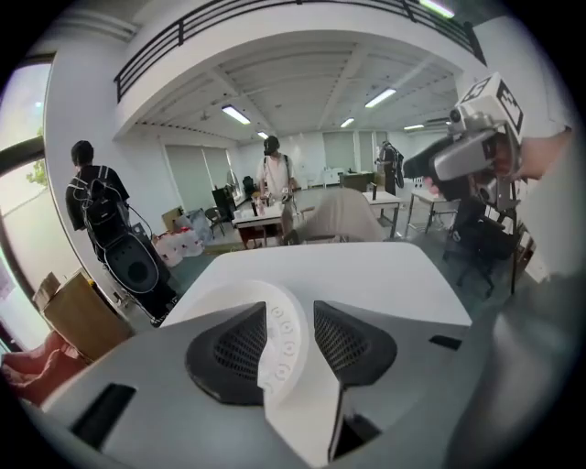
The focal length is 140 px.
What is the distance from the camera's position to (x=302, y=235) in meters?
0.780

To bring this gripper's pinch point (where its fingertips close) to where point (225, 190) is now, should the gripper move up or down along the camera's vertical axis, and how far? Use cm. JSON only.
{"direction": "up", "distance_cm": 127.4}

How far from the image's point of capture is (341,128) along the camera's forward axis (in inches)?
184.76

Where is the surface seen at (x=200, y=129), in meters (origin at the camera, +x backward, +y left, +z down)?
(-2.916, 2.446, -2.937)

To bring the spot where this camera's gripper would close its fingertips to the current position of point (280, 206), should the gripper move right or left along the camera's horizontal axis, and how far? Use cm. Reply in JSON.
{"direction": "left", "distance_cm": 10.4}

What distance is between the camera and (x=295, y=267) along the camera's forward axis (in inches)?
12.39

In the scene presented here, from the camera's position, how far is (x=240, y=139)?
4.939 m

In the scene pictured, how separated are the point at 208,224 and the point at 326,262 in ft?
10.843

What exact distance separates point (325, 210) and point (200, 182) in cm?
396.6

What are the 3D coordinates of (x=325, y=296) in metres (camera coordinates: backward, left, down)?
(-0.230, -0.065, 0.110)

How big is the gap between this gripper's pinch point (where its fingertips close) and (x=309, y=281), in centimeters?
16.8

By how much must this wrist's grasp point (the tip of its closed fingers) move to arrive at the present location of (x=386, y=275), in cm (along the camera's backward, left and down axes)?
(-12.4, -18.5, 2.7)

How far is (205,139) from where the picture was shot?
3373 millimetres

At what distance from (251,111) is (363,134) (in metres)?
4.714

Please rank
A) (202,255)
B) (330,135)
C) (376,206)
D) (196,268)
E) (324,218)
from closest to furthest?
(324,218)
(376,206)
(196,268)
(202,255)
(330,135)

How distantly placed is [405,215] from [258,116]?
4421 millimetres

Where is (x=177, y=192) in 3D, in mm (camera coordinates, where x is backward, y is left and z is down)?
(-2531, 2491, -938)

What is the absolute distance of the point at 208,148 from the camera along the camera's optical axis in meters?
3.657

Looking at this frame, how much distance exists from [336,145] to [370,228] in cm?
604.3

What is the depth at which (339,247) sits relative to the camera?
0.347m

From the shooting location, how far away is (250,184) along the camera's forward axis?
5.712m

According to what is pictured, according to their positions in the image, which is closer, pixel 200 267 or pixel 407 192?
pixel 200 267

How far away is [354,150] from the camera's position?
199.64 inches

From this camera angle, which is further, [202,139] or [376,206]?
[202,139]

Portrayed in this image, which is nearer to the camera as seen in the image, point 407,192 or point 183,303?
point 183,303

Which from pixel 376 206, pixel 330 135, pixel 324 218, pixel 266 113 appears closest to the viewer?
pixel 324 218

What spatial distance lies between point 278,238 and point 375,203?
1.268 metres
